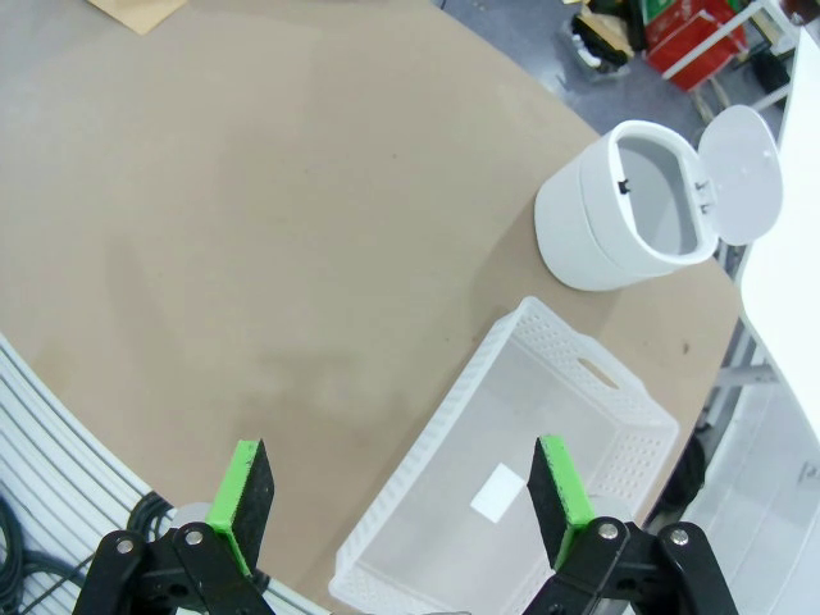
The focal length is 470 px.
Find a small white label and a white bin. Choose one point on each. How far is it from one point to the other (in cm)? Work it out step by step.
Small white label: at (497, 493), depth ≈ 42.4 cm
White bin: at (588, 231), depth ≈ 38.0 cm
Gap in the image plane ≈ 25.5 cm
Depth gap = 42.4 - 38.0 = 4.4 cm
Straight-line distance = √(gap in the image plane² + depth gap²) = √(25.5² + 4.4²) = 25.9 cm
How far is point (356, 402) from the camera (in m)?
0.405
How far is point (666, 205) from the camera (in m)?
0.428
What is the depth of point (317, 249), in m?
0.413
